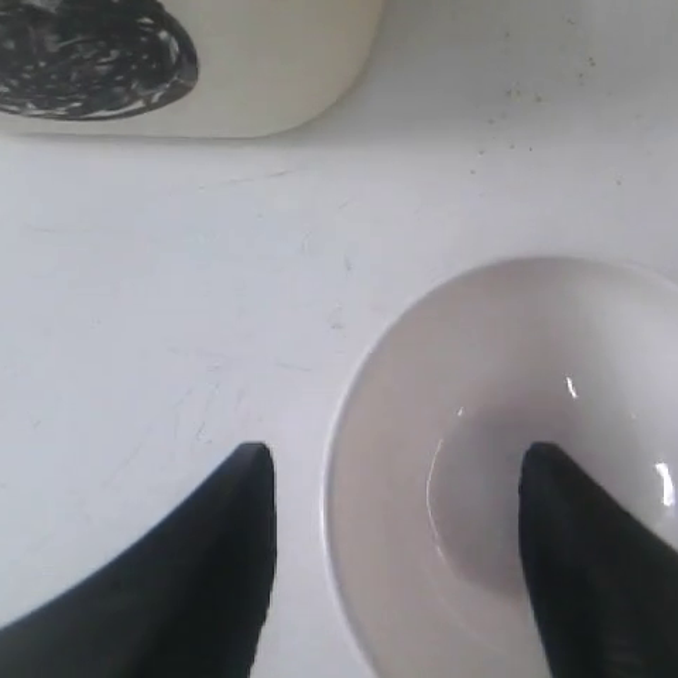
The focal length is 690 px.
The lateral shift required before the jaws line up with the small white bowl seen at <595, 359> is 5.6 cm right.
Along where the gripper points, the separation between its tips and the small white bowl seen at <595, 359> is 7.8 cm.
